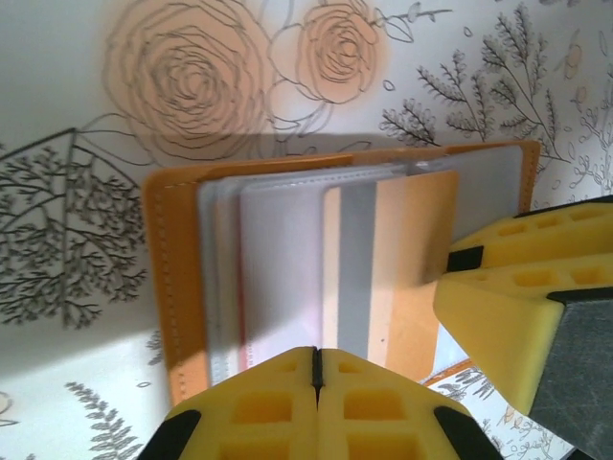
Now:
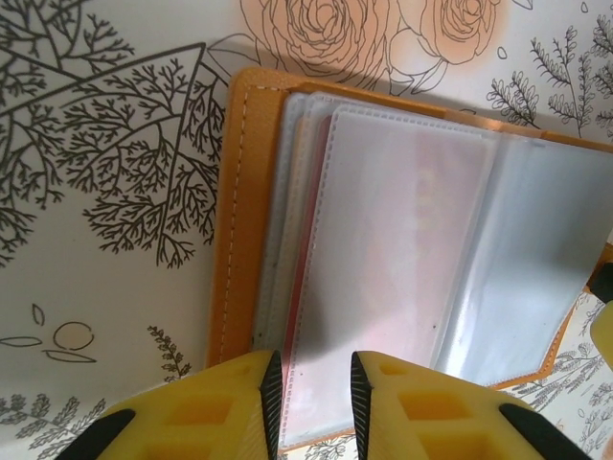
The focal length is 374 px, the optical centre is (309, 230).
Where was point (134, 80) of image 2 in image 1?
[9, 172]
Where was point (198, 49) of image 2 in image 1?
[69, 134]
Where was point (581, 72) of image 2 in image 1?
[476, 89]
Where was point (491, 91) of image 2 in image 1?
[384, 121]
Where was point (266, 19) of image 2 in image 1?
[135, 96]
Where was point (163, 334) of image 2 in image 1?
[83, 388]
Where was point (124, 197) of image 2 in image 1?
[19, 275]
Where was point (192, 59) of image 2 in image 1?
[65, 144]
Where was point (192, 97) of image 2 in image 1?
[71, 177]
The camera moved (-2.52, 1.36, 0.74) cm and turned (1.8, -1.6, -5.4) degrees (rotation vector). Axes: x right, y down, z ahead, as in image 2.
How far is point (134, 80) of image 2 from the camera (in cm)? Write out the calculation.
Match in image 1: (9, 172)
Lens distortion: small
Corrected for the turn = (9, 172) rotated by (-1.8, 1.6, 5.4) degrees = (33, 158)
Parallax in x = 33 - 134 = -101 px
Pixels from centre = 33 - 309 = -276 px
Depth = (focal length · move right - pixels from centre · move ahead) / parallax = (374 · (-2.52) - (-276) · 0.74) / (-101) = (-942.48 - (-204.24)) / (-101) = -738.24 / (-101) = 7.3 cm
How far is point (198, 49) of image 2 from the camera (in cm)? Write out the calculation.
Match in image 1: (69, 134)
Lens distortion: small
Corrected for the turn = (69, 134) rotated by (-1.8, 1.6, 5.4) degrees = (95, 127)
Parallax in x = 95 - 198 = -103 px
Pixels from centre = 95 - 309 = -214 px
Depth = (focal length · move right - pixels from centre · move ahead) / parallax = (374 · (-2.52) - (-214) · 0.74) / (-103) = (-942.48 - (-158.36)) / (-103) = -784.12 / (-103) = 7.6 cm
